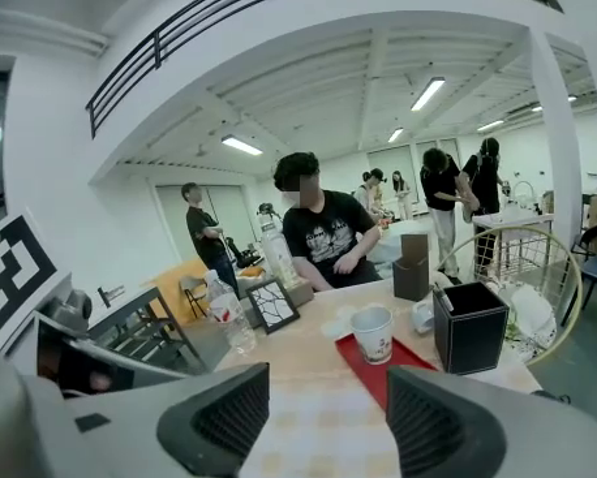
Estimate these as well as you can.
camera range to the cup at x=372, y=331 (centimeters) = 26
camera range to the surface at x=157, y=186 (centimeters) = 325
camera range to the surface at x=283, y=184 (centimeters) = 91
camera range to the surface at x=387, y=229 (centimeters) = 199
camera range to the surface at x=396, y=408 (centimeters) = 6
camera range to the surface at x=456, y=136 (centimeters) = 450
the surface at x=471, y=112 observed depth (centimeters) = 344
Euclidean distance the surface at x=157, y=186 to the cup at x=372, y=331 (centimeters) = 416
